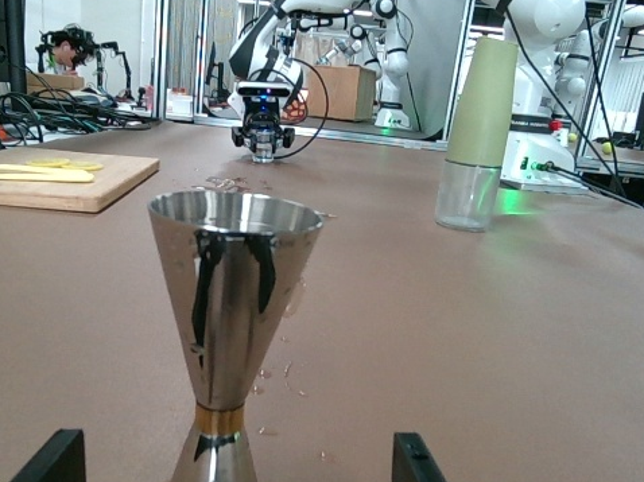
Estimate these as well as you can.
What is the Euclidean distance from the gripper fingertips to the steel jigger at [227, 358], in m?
Right now, the steel jigger at [227, 358] is 0.038 metres from the gripper tips.
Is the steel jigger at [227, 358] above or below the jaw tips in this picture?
In the picture, the steel jigger at [227, 358] is above the jaw tips.
